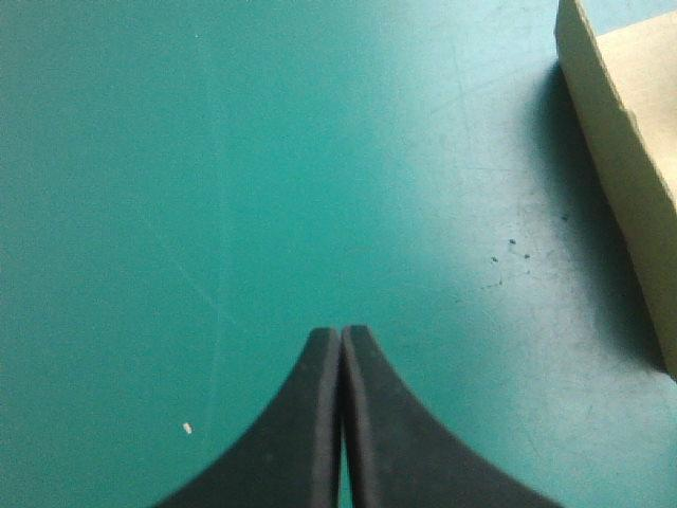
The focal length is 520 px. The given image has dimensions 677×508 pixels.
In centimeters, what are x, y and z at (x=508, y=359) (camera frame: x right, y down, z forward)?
(9.1, 6.9, 27.6)

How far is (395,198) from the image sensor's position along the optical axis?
30.0cm

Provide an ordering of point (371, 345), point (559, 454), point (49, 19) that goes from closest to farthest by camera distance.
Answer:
point (371, 345)
point (559, 454)
point (49, 19)

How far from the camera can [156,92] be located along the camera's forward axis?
348 mm

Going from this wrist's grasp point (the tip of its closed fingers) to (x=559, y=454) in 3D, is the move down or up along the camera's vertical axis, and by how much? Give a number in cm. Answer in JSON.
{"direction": "down", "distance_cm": 8.2}

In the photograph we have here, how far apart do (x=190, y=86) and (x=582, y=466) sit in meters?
0.312

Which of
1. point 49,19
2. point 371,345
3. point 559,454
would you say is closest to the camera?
point 371,345

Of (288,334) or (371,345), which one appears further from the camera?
(288,334)

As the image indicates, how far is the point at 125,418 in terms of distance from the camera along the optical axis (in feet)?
1.079

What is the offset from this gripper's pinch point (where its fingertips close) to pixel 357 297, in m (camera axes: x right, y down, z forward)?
(0.011, 0.009, 0.180)

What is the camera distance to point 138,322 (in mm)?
334

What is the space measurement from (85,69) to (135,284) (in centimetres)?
15.5

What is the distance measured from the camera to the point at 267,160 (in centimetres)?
32.2

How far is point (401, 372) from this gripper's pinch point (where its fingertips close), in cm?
18.0

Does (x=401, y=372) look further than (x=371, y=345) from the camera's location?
Yes

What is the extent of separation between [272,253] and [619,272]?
18.8 cm

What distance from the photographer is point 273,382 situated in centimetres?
30.7

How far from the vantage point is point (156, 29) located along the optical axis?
353 millimetres

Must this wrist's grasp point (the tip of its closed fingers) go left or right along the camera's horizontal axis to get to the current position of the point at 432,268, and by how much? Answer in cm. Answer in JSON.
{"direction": "right", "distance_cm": 5.3}

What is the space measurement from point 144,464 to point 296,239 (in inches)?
6.56

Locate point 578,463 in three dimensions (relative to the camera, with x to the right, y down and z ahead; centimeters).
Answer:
(12.1, 11.7, 26.3)

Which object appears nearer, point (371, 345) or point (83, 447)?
point (371, 345)

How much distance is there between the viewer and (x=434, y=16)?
12.00 inches

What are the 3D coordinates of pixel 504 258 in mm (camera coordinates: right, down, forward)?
(91, 17, 282)

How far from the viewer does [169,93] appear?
345mm

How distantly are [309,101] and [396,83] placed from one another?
0.175 ft

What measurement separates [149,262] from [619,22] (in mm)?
304
